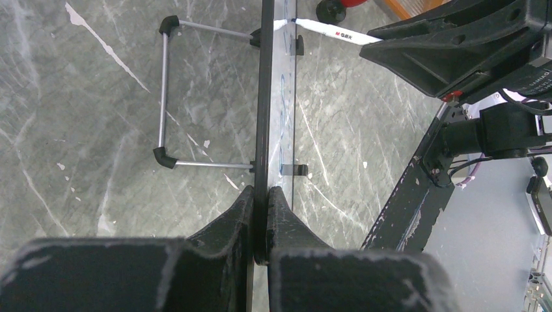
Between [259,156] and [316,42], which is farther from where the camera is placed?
[316,42]

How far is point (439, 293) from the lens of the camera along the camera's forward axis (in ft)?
0.11

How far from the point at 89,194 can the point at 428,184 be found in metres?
0.51

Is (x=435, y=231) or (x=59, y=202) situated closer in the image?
(x=59, y=202)

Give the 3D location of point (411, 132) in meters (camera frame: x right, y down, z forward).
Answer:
(0.242, -0.044, 0.495)

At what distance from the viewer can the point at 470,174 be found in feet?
1.87

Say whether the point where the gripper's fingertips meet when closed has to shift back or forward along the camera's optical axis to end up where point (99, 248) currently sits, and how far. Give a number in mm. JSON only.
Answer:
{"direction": "back", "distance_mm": 114}

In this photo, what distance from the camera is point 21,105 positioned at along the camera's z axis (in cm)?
22.6

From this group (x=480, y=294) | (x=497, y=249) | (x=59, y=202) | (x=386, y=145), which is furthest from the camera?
(x=497, y=249)

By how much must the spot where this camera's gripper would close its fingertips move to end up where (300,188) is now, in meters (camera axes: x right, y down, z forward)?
(0.038, 0.022, 0.210)

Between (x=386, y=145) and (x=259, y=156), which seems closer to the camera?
(x=259, y=156)

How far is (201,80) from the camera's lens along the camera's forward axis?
307 millimetres

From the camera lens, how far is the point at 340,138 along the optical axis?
1.326ft

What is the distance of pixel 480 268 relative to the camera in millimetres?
562

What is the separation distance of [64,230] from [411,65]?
327mm

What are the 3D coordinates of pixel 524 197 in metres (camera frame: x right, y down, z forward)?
(0.636, 0.102, 0.709)

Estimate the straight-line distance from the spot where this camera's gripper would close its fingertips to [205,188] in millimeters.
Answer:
163

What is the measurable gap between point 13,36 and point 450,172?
2.111 ft

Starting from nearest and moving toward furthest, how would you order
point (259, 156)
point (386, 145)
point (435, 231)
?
point (259, 156) → point (386, 145) → point (435, 231)

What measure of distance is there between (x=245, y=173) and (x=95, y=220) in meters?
0.15

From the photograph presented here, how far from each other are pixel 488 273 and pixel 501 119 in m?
0.35

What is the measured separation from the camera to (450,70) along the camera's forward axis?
0.23m

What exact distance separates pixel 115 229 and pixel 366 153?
34.2 cm

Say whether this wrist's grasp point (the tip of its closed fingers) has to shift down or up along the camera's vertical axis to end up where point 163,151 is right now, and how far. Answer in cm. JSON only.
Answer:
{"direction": "up", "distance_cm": 2.4}

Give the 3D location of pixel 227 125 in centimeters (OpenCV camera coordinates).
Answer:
(-5.4, -3.7, 31.7)

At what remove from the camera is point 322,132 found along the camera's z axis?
0.39m

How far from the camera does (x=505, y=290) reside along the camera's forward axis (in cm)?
60.9
